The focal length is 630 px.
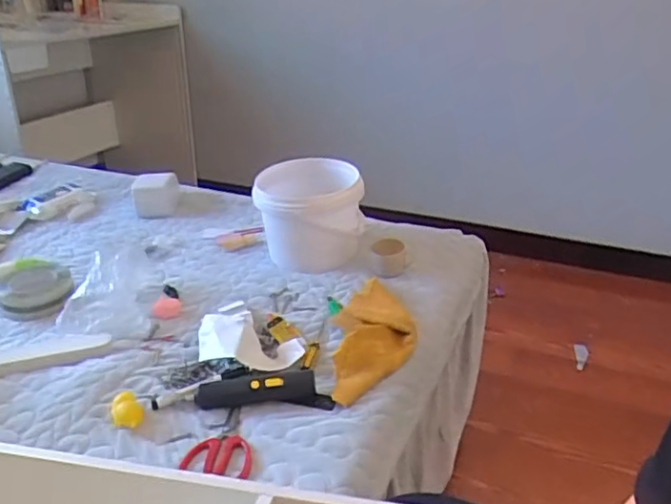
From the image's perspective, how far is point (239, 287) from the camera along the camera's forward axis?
1.13 meters

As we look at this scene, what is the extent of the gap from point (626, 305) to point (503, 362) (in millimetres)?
477

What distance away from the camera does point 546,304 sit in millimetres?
1871

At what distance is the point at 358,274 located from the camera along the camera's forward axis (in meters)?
1.11

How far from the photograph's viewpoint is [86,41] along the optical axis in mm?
2327

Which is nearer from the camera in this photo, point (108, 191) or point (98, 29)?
point (108, 191)

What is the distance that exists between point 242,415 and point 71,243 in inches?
26.08

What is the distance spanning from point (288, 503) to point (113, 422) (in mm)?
382

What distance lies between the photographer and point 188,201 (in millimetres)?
1418

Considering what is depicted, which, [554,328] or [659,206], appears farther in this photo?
[659,206]

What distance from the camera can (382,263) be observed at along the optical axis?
1110 mm

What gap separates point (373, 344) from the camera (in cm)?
90.2

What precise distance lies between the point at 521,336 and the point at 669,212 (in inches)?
26.80

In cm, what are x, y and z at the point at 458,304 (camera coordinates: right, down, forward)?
(21.1, 8.9, 107.9)

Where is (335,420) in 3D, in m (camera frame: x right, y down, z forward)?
(-0.001, 0.215, 0.808)

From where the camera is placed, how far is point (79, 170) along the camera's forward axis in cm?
154.6

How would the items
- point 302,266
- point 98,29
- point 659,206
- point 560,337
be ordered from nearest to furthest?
1. point 302,266
2. point 560,337
3. point 659,206
4. point 98,29

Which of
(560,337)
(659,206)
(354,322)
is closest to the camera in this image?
(354,322)

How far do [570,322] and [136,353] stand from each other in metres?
1.28

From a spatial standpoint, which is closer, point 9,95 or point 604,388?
point 604,388

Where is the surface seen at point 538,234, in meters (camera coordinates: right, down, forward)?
(0.674, -0.059, 2.104)

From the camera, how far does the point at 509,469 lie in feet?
4.28

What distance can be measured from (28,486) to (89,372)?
274 mm
